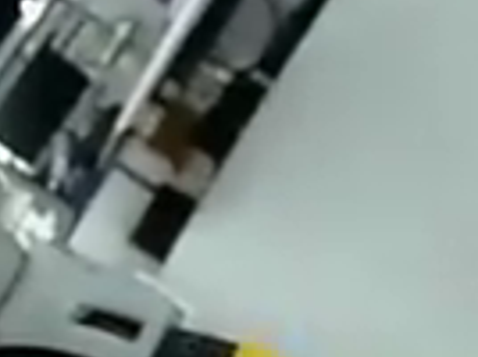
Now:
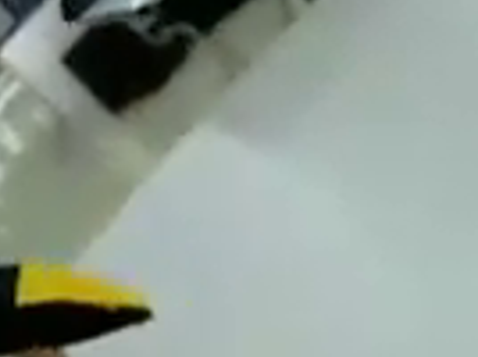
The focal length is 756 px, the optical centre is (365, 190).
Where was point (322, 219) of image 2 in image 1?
[262, 230]
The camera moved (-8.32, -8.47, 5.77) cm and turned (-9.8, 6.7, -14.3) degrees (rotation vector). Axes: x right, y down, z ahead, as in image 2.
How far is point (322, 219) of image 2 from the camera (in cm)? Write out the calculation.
Match in image 1: (262, 230)
Lens distortion: small
Corrected for the turn = (262, 230) rotated by (9.8, -6.7, 14.3) degrees = (179, 62)
Disparity in y = 62 - 219 = -157 px
Pixels from centre = 62 - 190 = -128 px
Depth = (focal length · move down - pixels from centre · move ahead) / disparity = (756 · (-8.47) - (-128) · 5.77) / (-157) = (-6403.32 - (-738.56)) / (-157) = -5664.76 / (-157) = 36.1 cm
